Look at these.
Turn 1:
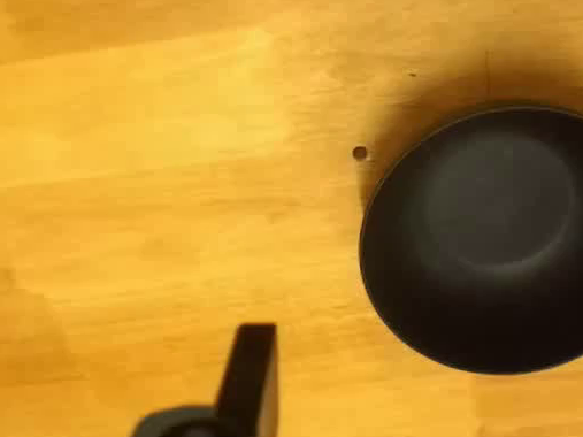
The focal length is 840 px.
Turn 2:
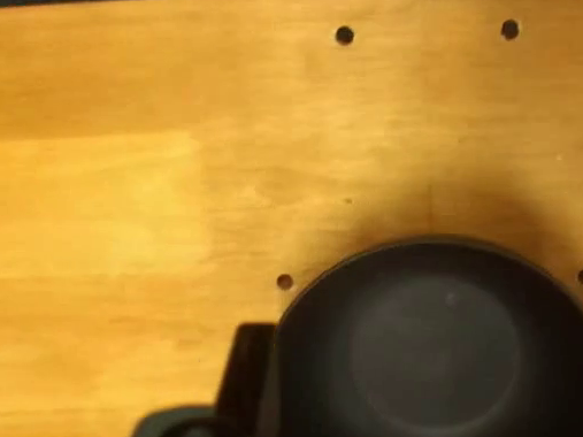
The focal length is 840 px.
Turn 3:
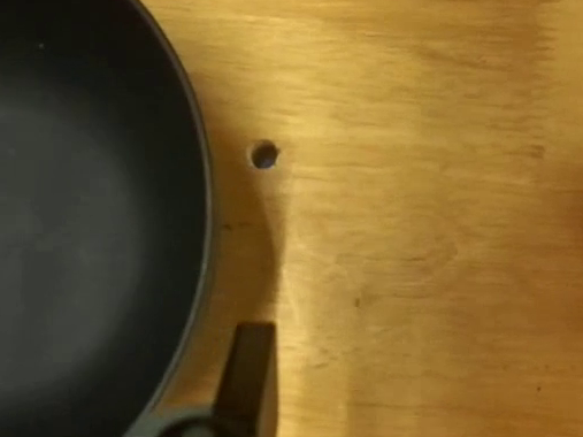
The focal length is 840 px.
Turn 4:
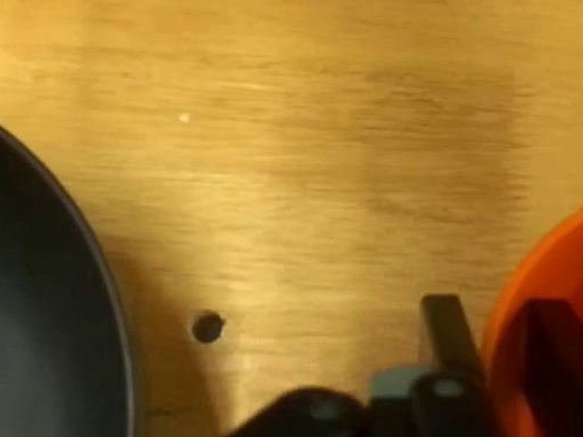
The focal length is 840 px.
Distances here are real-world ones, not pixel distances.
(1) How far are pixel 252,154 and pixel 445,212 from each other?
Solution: 6.1 cm
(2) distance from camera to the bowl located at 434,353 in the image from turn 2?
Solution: 45.5 cm
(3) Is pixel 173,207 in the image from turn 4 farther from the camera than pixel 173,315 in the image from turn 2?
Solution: nope
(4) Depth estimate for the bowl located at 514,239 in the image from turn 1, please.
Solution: 53.2 cm
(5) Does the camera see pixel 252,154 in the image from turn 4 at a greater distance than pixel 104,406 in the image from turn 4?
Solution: yep
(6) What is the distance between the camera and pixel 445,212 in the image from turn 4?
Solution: 24.5 cm
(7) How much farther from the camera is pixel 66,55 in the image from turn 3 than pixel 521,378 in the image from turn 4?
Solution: 11.0 cm
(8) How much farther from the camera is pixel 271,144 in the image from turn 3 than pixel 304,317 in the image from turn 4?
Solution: 4.0 cm
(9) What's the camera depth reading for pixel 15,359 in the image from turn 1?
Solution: 61.3 cm
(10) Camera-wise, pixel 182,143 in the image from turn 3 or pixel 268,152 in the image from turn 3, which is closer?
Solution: pixel 182,143 in the image from turn 3
